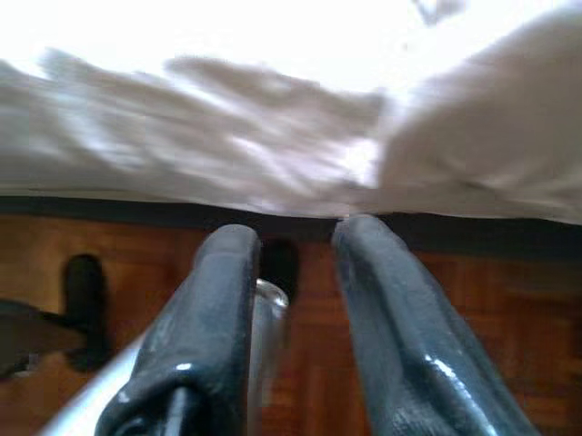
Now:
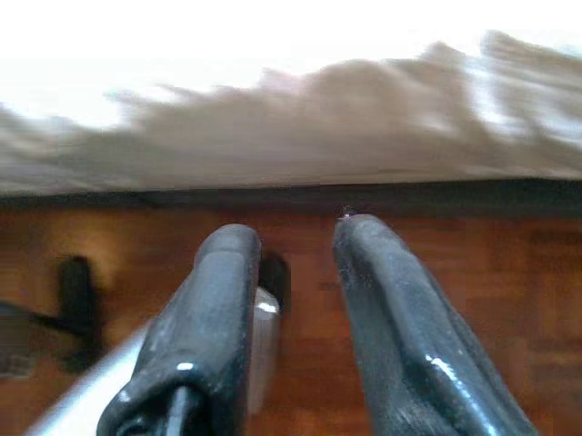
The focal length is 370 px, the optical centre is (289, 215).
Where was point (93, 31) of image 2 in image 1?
out of view
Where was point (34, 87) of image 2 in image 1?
out of view
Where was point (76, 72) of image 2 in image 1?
out of view
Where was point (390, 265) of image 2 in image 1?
on the gripper
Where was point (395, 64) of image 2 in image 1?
out of view
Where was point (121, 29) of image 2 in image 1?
out of view
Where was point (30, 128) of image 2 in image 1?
out of view
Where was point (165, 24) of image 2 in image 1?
out of view
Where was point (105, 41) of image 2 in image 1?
out of view
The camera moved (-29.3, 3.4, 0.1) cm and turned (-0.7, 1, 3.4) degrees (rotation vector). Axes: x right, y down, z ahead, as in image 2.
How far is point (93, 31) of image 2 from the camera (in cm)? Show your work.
Match in image 1: out of view, so can't triangulate
Depth by eye: about 23.8 cm
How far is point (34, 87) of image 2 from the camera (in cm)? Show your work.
Match in image 1: out of view, so can't triangulate
Depth by eye: about 24.4 cm
